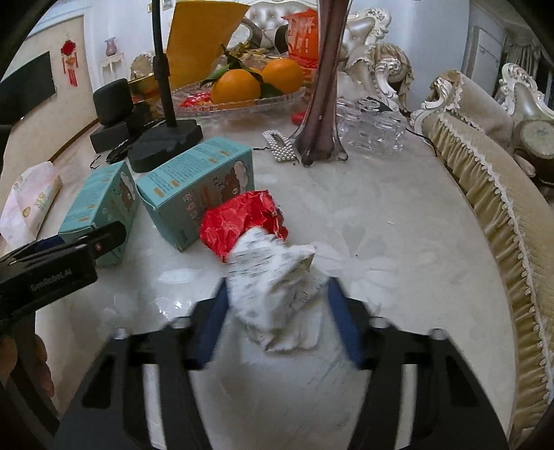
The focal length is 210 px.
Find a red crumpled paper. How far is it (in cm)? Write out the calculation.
Pixel: (239, 221)
Opposite edges: (200, 239), (280, 210)
Size in pixels = √((280 − 200)² + (239 − 210)²) = 85 px
True size ≈ 5.5 cm
Depth = focal length × true size ÷ size in pixels = 210 × 5.5 ÷ 85 = 13.6 cm
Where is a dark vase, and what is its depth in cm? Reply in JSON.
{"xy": [322, 104], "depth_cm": 20.5}
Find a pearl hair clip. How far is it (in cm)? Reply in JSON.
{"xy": [281, 147], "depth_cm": 23.9}
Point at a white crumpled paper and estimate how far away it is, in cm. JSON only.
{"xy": [274, 287], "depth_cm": 10.1}
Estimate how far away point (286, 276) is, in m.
0.099
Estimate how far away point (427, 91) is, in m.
0.833
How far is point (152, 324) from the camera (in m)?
0.113
